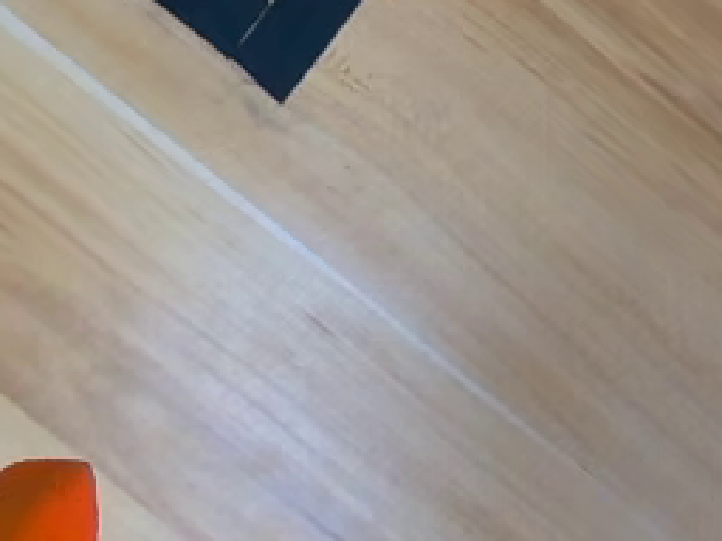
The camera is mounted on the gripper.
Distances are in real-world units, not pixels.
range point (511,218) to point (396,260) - 0.035 m
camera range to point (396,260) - 0.323 m
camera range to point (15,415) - 0.333 m
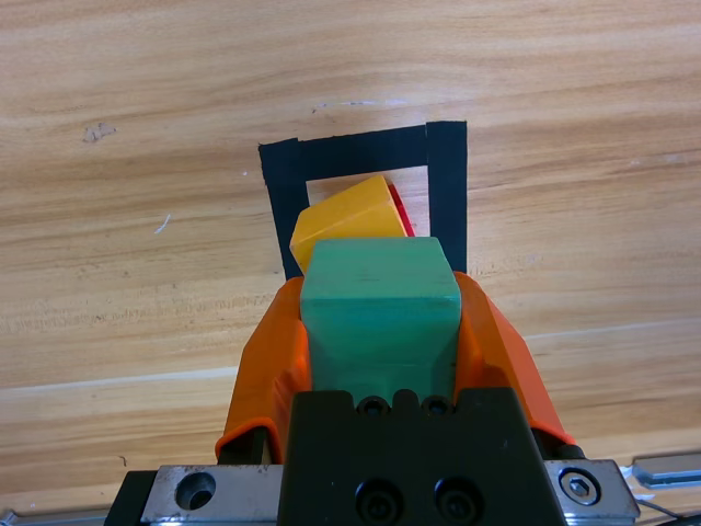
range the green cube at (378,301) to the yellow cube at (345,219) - 0.047 m
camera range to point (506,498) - 0.062 m
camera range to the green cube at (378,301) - 0.109 m
